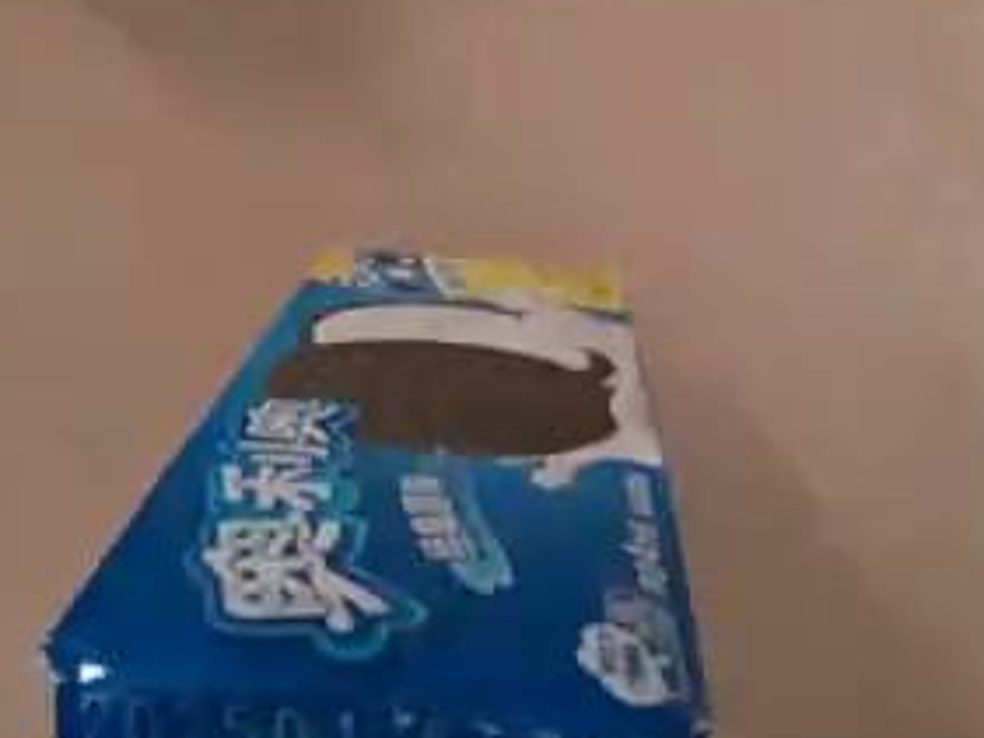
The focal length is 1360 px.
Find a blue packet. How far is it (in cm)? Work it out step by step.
Pixel: (383, 690)
Opposite edges: (57, 689), (702, 689)
Apparent span = 702 − 57 = 645 px
Real span ≈ 5.1 cm
Depth = focal length × real span / apparent span = 1360 × 5.1 / 645 = 10.8 cm
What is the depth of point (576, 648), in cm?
11.2
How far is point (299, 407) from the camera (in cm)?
15.3
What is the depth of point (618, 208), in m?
0.435
